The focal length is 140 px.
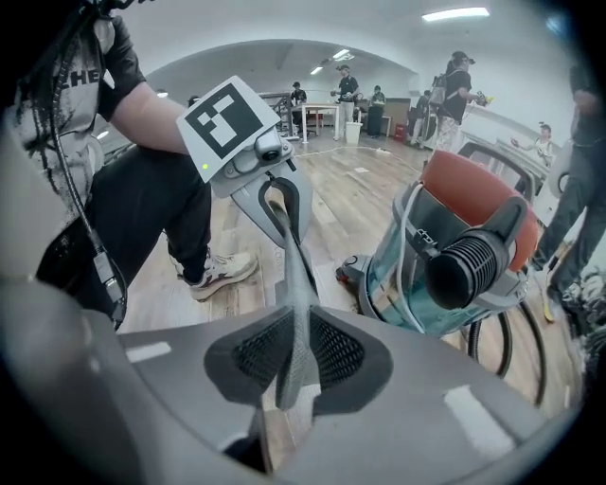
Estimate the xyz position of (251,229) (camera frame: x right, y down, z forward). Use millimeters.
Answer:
(-255, -37, 684)

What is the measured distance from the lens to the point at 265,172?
0.159m

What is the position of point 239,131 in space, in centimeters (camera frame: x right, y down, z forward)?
(-5.6, -9.3, 10.2)

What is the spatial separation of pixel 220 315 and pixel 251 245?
309mm

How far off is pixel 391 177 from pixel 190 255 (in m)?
1.540

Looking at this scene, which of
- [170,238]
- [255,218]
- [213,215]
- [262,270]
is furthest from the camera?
[213,215]

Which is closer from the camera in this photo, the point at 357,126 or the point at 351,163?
the point at 351,163

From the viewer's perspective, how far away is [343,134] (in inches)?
107.72

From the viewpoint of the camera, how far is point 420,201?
0.175 metres

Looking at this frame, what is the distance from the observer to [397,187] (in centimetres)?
101.8

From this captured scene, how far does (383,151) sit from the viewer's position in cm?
203.3

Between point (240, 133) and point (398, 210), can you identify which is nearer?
point (240, 133)

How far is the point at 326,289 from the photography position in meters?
0.456

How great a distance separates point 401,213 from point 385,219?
586 millimetres

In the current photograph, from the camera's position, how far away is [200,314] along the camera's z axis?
39.2 centimetres

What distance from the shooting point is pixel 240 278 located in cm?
47.6

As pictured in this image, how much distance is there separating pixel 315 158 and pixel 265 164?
1682 millimetres

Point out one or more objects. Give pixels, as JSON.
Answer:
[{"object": "bag", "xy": [294, 276]}]
